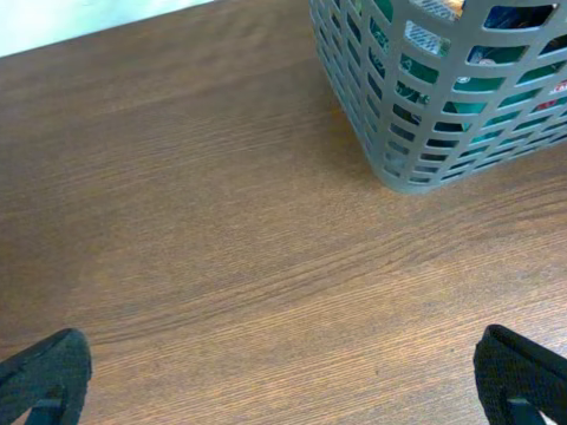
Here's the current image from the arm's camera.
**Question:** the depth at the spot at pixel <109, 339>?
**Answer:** ~35.0 cm.

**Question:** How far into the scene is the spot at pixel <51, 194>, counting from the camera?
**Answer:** ~41.7 cm.

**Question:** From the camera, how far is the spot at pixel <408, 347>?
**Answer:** ~32.5 cm.

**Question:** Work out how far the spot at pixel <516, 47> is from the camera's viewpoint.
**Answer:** ~18.1 cm.

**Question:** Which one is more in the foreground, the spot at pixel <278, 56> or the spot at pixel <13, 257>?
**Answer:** The spot at pixel <13, 257>.

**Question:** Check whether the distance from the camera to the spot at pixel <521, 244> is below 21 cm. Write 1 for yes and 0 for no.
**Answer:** 0

